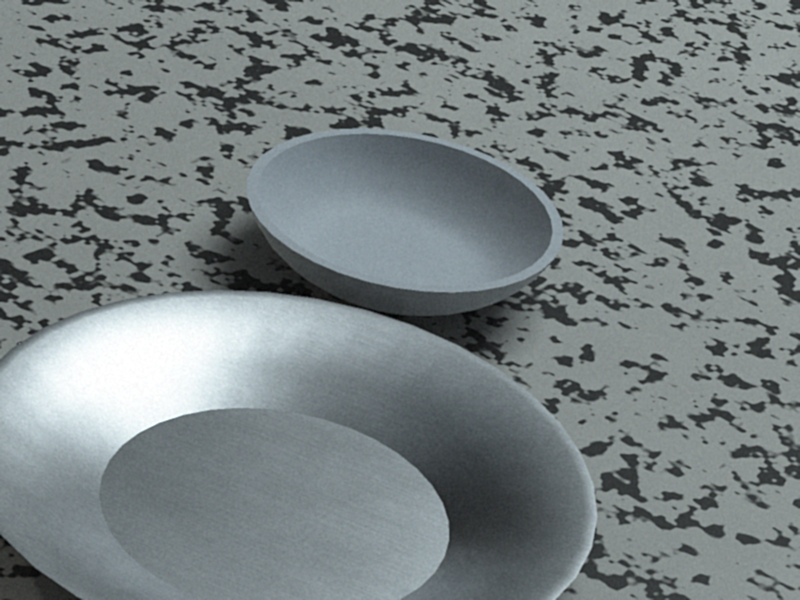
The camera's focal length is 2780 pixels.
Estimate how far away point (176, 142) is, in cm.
79.8
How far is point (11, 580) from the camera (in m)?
0.614
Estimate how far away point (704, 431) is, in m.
0.712
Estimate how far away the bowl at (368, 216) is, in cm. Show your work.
Real size ≈ 8.4 cm
Opposite edges: (246, 192), (556, 254)
Apparent size = √((556 − 246)² + (254 − 192)²) = 316 px
Distance from the camera = focal length × real size / apparent size = 2780 × 8.4 / 316 = 73.9 cm
